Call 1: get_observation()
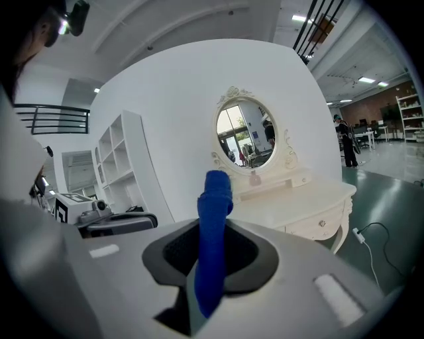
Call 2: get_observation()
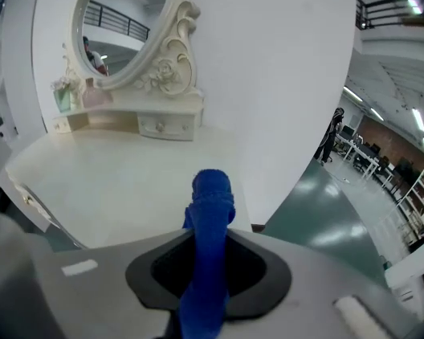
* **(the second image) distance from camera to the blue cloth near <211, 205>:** 9.3 centimetres
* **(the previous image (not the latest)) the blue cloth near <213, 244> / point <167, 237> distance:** 3.7 centimetres
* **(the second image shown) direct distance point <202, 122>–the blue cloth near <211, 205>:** 40.1 centimetres
